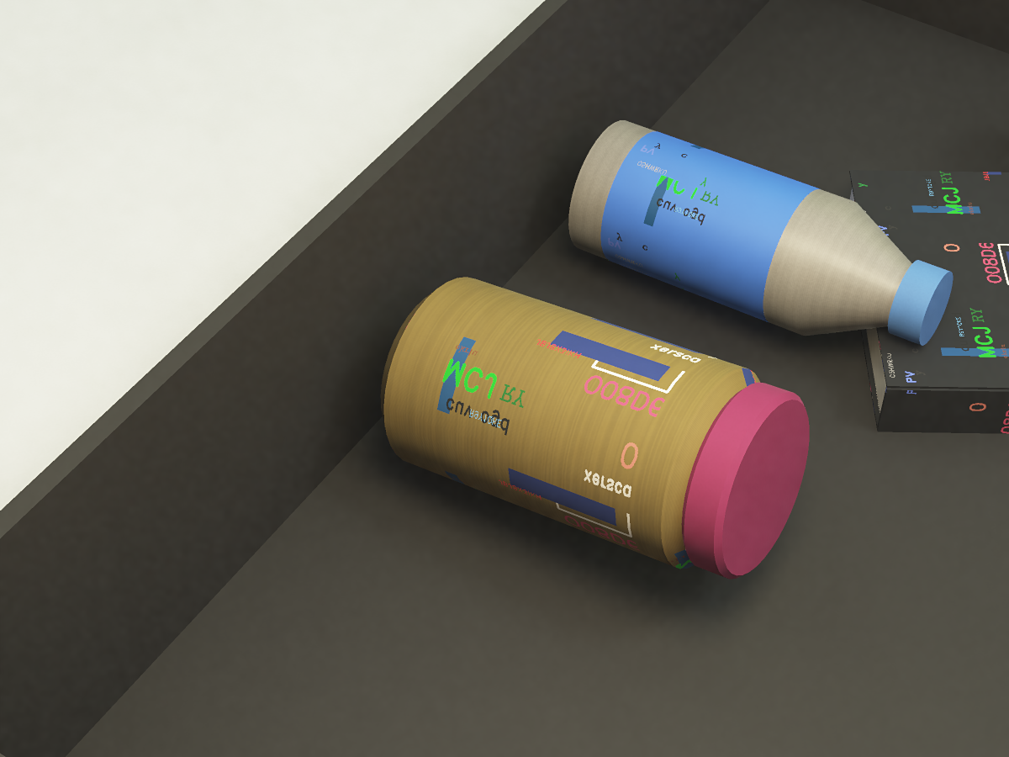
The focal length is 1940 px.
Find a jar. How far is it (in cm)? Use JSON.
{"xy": [596, 426], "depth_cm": 63.8}
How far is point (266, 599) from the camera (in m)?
0.69
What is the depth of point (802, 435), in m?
0.66
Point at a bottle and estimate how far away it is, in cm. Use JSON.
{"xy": [748, 238], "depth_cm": 73.7}
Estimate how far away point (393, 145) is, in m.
0.68
